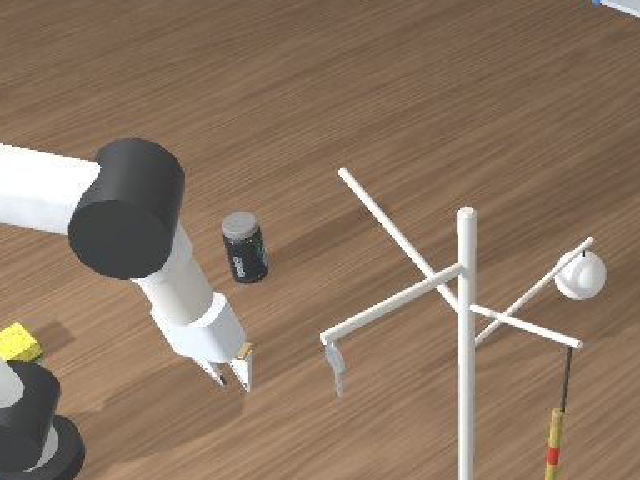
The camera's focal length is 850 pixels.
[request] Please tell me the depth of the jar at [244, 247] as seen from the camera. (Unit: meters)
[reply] 1.31 m
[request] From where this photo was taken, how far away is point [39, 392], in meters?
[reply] 1.05 m
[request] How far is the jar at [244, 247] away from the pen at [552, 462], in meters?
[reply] 0.75 m
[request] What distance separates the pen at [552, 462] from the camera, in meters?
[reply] 0.63 m
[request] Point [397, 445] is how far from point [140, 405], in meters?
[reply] 0.37 m
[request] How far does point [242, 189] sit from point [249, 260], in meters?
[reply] 0.28 m
